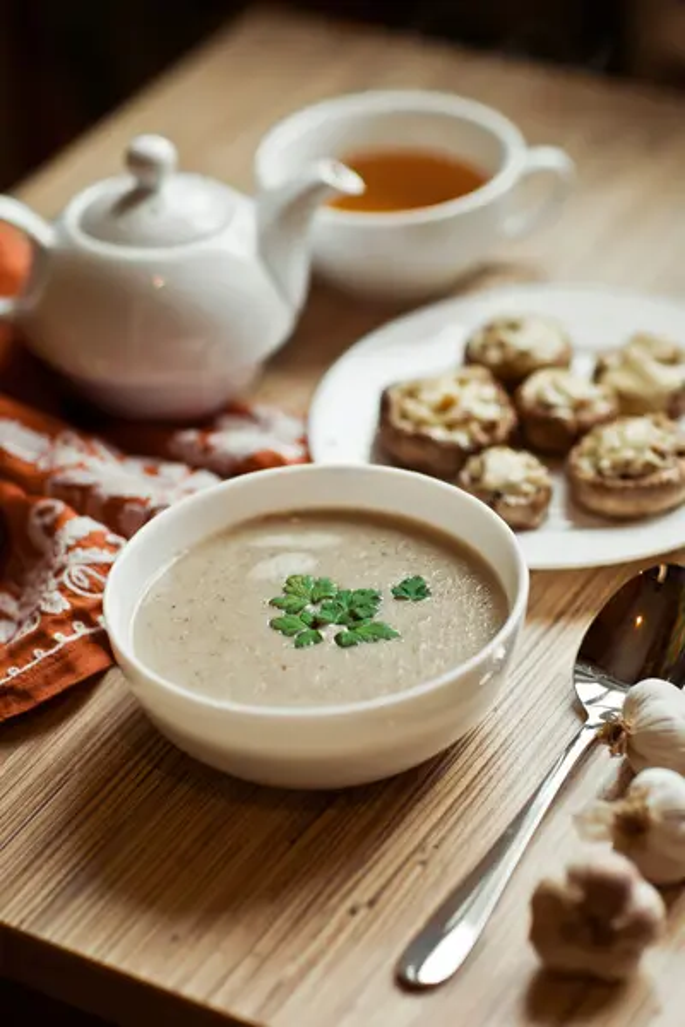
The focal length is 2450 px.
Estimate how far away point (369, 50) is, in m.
1.392
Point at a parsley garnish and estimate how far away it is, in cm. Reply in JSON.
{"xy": [336, 611], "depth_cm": 87.6}
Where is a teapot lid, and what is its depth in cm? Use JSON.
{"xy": [156, 201], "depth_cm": 104.1}
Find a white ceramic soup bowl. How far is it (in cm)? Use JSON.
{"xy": [317, 726], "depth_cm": 81.9}
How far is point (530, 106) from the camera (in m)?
1.326
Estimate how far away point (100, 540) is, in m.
0.969
